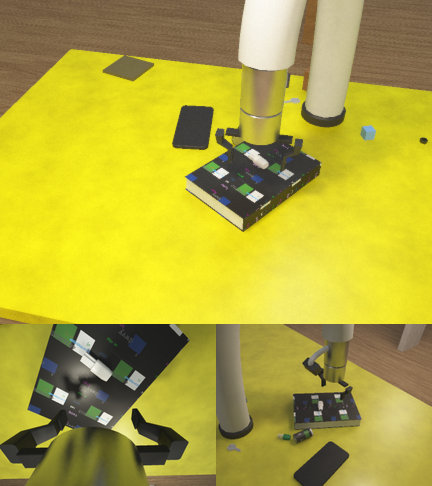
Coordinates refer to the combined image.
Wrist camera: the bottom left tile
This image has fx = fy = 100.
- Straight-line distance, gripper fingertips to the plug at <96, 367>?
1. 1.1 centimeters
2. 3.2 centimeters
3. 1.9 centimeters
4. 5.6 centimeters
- 4
